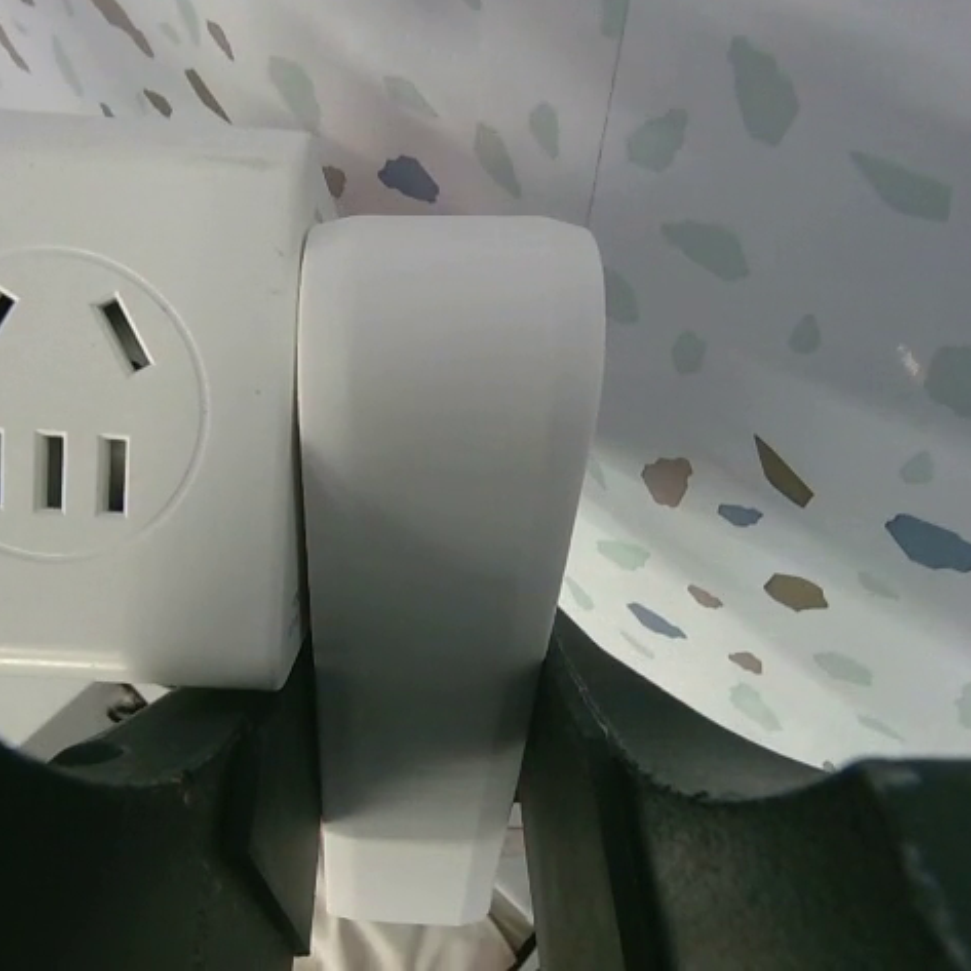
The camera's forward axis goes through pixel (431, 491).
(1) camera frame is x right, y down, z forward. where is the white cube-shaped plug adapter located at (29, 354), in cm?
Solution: (-3.9, -1.3, 7.8)
